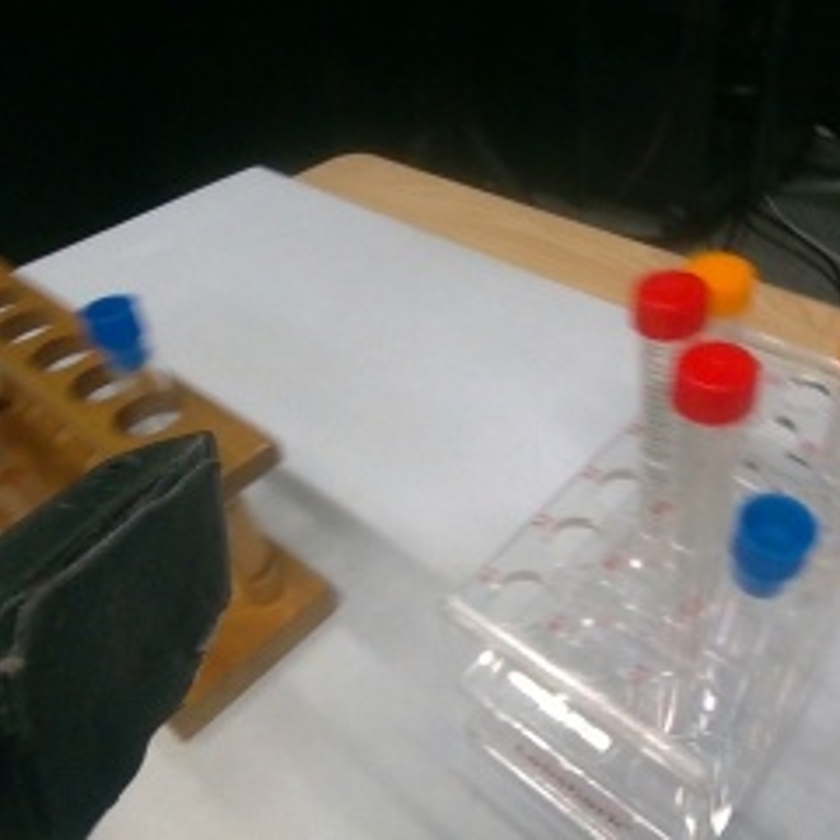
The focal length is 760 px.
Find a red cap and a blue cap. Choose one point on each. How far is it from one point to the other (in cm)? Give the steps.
Red cap: pixel (712, 390), depth ≈ 17.3 cm
Blue cap: pixel (771, 533), depth ≈ 15.4 cm
Offset in the image plane ≈ 3.1 cm
Depth offset = 17.3 − 15.4 = 1.9 cm
Distance = √(offset in the image plane² + depth offset²) = √(3.1² + 1.9²) = 3.6 cm
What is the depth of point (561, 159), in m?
1.60
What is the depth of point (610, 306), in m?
0.43
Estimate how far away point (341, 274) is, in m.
0.47
